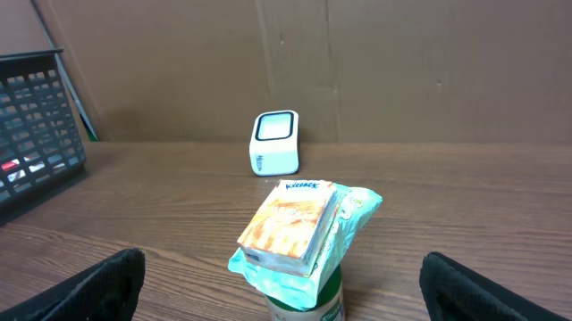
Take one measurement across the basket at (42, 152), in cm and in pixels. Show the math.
Actual size: about 26.7 cm
Opposite edges: (42, 52), (42, 187)
Size in the image = 187 - 52 = 135 px
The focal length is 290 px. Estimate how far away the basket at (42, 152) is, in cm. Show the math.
Distance = focal length * actual size / size in the image = 290 * 26.7 / 135 = 57.4 cm
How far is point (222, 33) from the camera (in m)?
0.636
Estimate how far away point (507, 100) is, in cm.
49.7
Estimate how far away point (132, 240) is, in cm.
43.0
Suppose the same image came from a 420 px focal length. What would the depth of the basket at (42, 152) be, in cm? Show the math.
Distance = focal length * actual size / size in the image = 420 * 26.7 / 135 = 83.1 cm
